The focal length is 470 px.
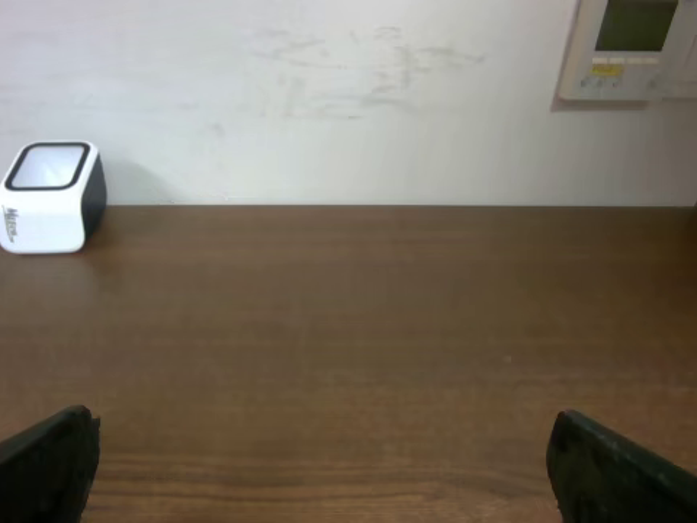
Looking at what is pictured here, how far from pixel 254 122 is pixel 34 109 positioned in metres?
0.264

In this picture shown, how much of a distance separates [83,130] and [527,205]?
58.6 cm

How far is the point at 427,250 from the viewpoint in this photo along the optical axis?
1.745ft

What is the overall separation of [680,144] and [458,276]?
0.390 meters

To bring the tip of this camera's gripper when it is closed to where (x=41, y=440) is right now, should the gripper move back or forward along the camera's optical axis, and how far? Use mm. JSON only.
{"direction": "back", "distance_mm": 21}

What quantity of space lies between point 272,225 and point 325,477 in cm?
34.6

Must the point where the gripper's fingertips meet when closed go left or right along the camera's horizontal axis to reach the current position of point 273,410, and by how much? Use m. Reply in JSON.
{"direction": "left", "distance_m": 0.045}

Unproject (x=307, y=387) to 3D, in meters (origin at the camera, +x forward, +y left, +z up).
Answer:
(0.338, 0.030, -0.090)

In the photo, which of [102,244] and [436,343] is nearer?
[436,343]

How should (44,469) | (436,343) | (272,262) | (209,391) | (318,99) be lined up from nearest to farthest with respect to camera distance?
(44,469)
(209,391)
(436,343)
(272,262)
(318,99)

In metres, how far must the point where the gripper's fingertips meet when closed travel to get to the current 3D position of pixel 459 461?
0.227

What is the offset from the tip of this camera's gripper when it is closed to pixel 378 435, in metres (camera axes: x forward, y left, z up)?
(0.210, -0.025, -0.077)

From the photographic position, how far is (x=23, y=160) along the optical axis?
0.499 meters

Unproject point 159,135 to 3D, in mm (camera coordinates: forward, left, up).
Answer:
(570, 235, 156)

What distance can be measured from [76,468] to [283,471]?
21.2 cm

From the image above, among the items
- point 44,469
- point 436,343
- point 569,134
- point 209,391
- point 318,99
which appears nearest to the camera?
point 44,469

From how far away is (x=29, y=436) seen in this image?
7.4cm

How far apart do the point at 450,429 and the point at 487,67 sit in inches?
17.03

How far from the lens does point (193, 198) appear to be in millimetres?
612

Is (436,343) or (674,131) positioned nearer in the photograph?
(436,343)

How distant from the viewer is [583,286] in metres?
0.480

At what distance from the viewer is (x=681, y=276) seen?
1.665ft

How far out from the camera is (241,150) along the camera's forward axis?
1.931 ft

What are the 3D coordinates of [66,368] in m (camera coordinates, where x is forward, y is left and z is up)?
(0.340, 0.212, -0.080)

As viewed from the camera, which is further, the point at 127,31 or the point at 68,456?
the point at 127,31

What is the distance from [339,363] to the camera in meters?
0.362

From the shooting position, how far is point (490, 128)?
1.970ft
